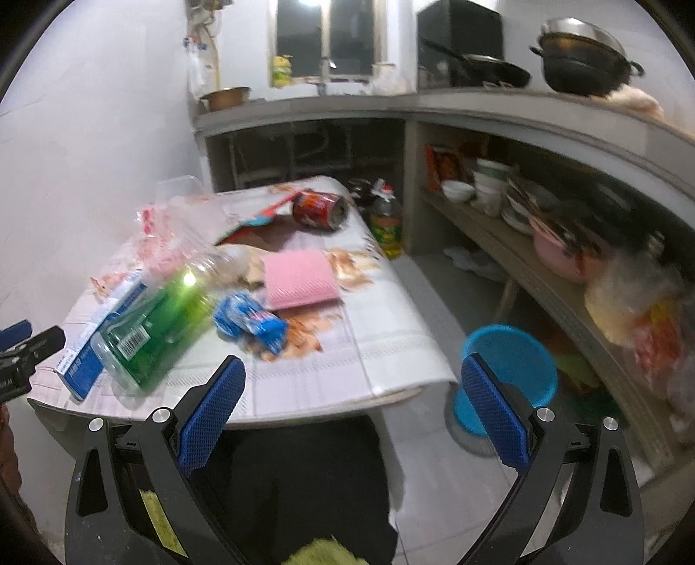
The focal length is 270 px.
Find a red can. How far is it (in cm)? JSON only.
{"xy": [324, 211], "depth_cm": 41.3}
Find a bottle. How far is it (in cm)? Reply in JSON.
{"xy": [385, 214], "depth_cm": 115.4}
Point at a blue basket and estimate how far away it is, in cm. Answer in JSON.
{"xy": [520, 361], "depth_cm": 59.1}
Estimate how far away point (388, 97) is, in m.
0.991
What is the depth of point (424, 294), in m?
1.050
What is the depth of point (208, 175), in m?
1.083
